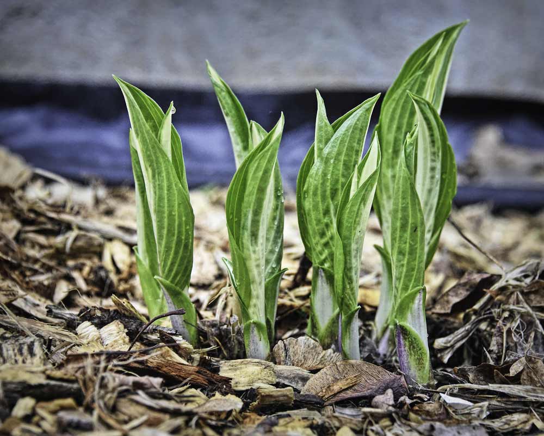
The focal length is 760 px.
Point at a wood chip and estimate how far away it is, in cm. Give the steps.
Position in the image: (261, 374)
Opposite edges: (219, 372), (309, 377)
Size in pixels = sqrt((309 - 219)^2 + (377 - 372)^2) = 90 px
Actual size: about 3.7 cm
Depth = focal length * actual size / size in pixels = 760 * 3.7 / 90 = 31.2 cm
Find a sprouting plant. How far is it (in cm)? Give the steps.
Position in the image: (426, 154)
Opposite edges: (384, 342), (434, 35)
Size in pixels = sqrt((434 - 384)^2 + (342 - 35)^2) = 311 px
Actual size: about 13.4 cm
Depth = focal length * actual size / size in pixels = 760 * 13.4 / 311 = 32.7 cm
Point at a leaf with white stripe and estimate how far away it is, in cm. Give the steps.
Position in the image: (253, 237)
Opposite edges: (250, 356), (281, 116)
Size in pixels = sqrt((281 - 250)^2 + (356 - 116)^2) = 242 px
Actual size: about 9.7 cm
Depth = focal length * actual size / size in pixels = 760 * 9.7 / 242 = 30.5 cm
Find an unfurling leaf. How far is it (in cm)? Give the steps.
Position in the image: (272, 193)
Opposite edges: (209, 65), (272, 339)
Size in pixels = sqrt((272 - 209)^2 + (339 - 65)^2) = 281 px
Actual size: about 12.0 cm
Depth = focal length * actual size / size in pixels = 760 * 12.0 / 281 = 32.5 cm
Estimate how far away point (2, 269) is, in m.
0.365
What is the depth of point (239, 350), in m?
0.334
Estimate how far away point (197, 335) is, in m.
0.332
